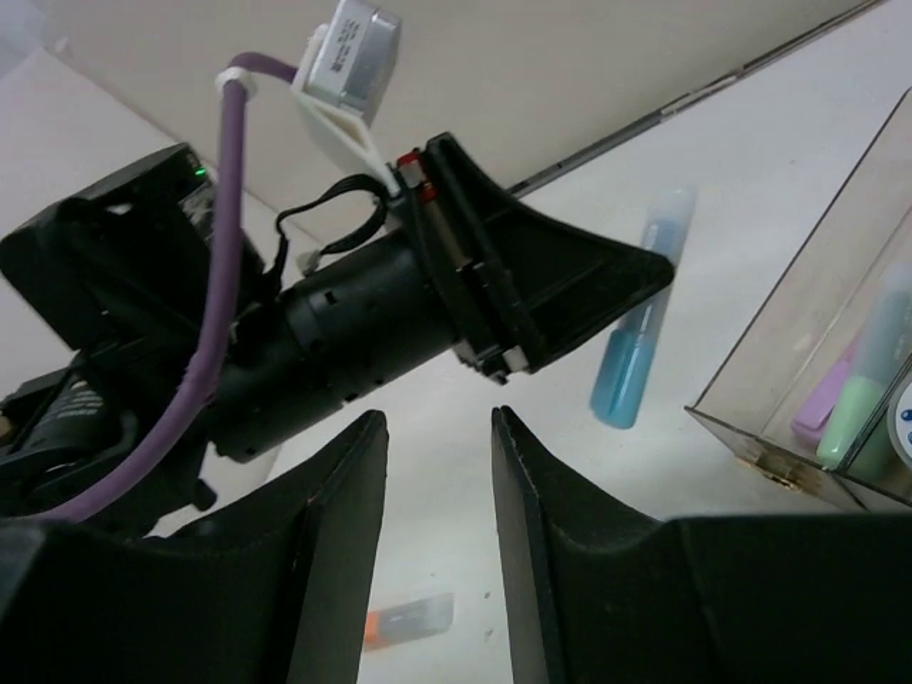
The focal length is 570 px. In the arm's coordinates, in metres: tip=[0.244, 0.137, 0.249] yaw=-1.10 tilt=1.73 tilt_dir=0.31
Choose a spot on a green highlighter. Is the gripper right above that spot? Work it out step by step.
Green highlighter: pixel (885, 338)
Where the gripper would land: (811, 676)
Gap right in the picture: about 0.111 m
Gap up in the picture: about 0.110 m
Picture right, in the arm's axes = (cos(yaw), sin(yaw)) = (cos(-1.10), sin(-1.10)) = (0.454, -0.891)
Picture up, in the arm's axes = (-sin(yaw), cos(yaw)) = (0.891, 0.454)
Move = gap right * picture right + gap up * picture up = 0.111 * (0.454, -0.891) + 0.110 * (0.891, 0.454) = (0.148, -0.049) m
New position = tip + move = (0.244, 0.137) + (0.148, -0.049) = (0.392, 0.088) m
Length of the move = sqrt(0.148^2 + (-0.049)^2) = 0.156 m
Lined up (within 0.02 m)? 0.156 >= 0.02, so no
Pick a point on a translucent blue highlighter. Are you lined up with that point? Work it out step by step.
Translucent blue highlighter: pixel (622, 378)
Where the gripper would land: (811, 676)
Gap right in the picture: about 0.013 m (measured in the arm's xy plane; from this camera angle, the point appears left of the landing spot)
Gap up in the picture: about 0.089 m
Picture right, in the arm's axes = (cos(yaw), sin(yaw)) = (cos(-1.10), sin(-1.10)) = (0.454, -0.891)
Picture up, in the arm's axes = (-sin(yaw), cos(yaw)) = (0.891, 0.454)
Move = gap right * picture right + gap up * picture up = 0.013 * (0.454, -0.891) + 0.089 * (0.891, 0.454) = (0.085, 0.029) m
New position = tip + move = (0.244, 0.137) + (0.085, 0.029) = (0.329, 0.166) m
Length of the move = sqrt(0.085^2 + 0.029^2) = 0.090 m
Lined up (within 0.02 m)? 0.090 >= 0.02, so no
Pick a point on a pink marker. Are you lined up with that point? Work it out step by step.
Pink marker: pixel (808, 423)
Where the gripper would land: (811, 676)
Gap right in the picture: about 0.059 m
Gap up in the picture: about 0.100 m
Picture right, in the arm's axes = (cos(yaw), sin(yaw)) = (cos(-1.10), sin(-1.10)) = (0.454, -0.891)
Picture up, in the arm's axes = (-sin(yaw), cos(yaw)) = (0.891, 0.454)
Move = gap right * picture right + gap up * picture up = 0.059 * (0.454, -0.891) + 0.100 * (0.891, 0.454) = (0.116, -0.007) m
New position = tip + move = (0.244, 0.137) + (0.116, -0.007) = (0.360, 0.130) m
Length of the move = sqrt(0.116^2 + (-0.007)^2) = 0.116 m
Lined up (within 0.02 m)? 0.116 >= 0.02, so no
